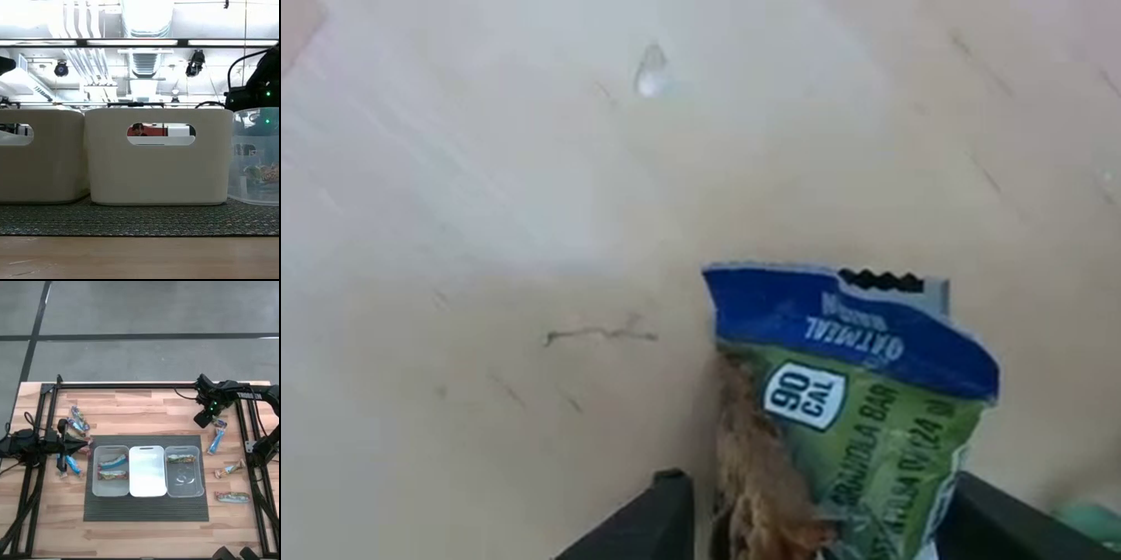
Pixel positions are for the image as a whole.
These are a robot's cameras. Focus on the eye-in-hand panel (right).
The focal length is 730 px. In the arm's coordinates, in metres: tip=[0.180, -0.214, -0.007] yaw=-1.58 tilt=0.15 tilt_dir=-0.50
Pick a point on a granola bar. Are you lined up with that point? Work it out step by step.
Granola bar: pixel (831, 502)
Going straight down, the gripper lands at: (832, 511)
Offset right in the picture ≈ -0.004 m
Offset up in the picture ≈ 0.010 m
Picture right, in the arm's axes = (cos(yaw), sin(yaw)) = (cos(-1.58), sin(-1.58)) = (-0.009, -1.000)
Picture up, in the arm's axes = (-sin(yaw), cos(yaw)) = (1.000, -0.009)
Move = offset right * picture right + offset up * picture up = -0.004 * (-0.009, -1.000) + 0.010 * (1.000, -0.009) = (0.010, 0.004) m
New position = tip + move = (0.180, -0.214) + (0.010, 0.004) = (0.190, -0.210) m
Length of the move = sqrt(0.010^2 + 0.004^2) = 0.011 m
Lined up (within 0.02 m)? 0.011 < 0.02, so yes
